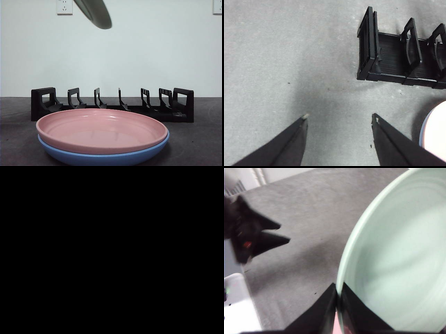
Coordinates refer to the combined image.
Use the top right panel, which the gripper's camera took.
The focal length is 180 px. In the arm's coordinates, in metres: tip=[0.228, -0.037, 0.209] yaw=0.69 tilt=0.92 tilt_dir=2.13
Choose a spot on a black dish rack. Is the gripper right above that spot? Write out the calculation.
Black dish rack: pixel (400, 58)
Going straight down, the gripper lands at: (319, 157)
Error right in the image ≈ 0.162 m
Error up in the image ≈ 0.198 m
Image right, in the arm's axes = (cos(yaw), sin(yaw)) = (cos(0.69), sin(0.69)) = (0.771, 0.637)
Image up, in the arm's axes = (-sin(yaw), cos(yaw)) = (-0.637, 0.771)
Move = error right · image right + error up · image up = 0.162 · (0.771, 0.637) + 0.198 · (-0.637, 0.771) = (-0.001, 0.256) m
Target = tip + move = (0.228, -0.037) + (-0.001, 0.256) = (0.227, 0.219) m
Distance to move = √((-0.001)² + 0.256²) = 0.256 m
Lined up (within 0.02 m)? 0.256 ≥ 0.02, so no
